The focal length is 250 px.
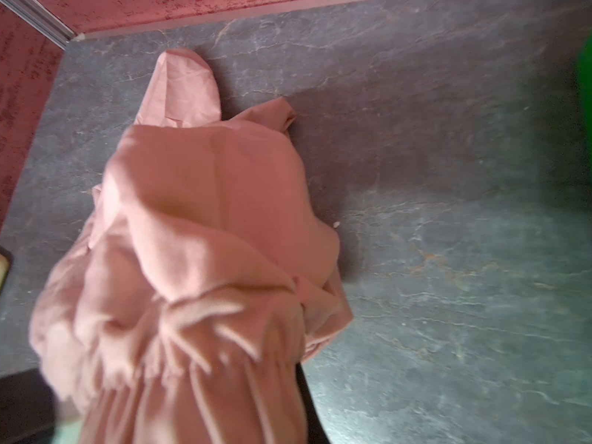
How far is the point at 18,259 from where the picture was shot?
421mm

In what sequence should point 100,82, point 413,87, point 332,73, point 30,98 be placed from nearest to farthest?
point 413,87
point 332,73
point 100,82
point 30,98

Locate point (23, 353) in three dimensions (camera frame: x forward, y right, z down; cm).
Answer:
(37.6, -45.7, 20.8)

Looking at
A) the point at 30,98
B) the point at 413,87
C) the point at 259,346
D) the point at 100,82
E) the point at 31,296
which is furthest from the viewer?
the point at 30,98

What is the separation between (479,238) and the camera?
10.11 inches

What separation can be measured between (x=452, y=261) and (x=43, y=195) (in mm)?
669

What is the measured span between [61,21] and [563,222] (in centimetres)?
91.3

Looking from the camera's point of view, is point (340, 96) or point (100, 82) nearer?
point (340, 96)

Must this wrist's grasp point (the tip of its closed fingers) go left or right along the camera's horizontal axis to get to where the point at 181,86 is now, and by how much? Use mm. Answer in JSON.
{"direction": "left", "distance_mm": 157}

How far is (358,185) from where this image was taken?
0.293 meters

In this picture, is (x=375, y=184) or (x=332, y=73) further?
(x=332, y=73)

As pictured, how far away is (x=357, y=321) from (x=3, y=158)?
2.491 ft

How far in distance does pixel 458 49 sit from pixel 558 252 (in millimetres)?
213

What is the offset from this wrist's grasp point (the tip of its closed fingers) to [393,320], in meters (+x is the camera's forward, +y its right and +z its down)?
(0.167, 0.106, 0.042)

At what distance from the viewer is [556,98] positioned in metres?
0.261

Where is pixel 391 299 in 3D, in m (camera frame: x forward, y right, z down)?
(0.266, 0.094, 0.072)

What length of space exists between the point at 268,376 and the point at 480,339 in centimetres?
24.5

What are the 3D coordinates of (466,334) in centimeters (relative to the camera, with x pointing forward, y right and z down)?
(24.7, 15.2, 9.5)

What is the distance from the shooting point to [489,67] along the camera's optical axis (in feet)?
0.922

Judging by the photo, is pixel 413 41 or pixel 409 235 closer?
pixel 409 235

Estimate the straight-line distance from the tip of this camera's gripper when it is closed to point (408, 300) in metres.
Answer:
0.207

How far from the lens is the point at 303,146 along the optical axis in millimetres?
317

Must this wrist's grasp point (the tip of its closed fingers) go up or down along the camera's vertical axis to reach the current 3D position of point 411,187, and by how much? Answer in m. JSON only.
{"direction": "up", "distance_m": 0.082}

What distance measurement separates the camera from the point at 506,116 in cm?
26.9

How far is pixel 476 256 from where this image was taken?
10.06 inches

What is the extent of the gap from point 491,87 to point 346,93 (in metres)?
0.145

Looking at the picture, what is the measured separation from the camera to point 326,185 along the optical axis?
302 mm
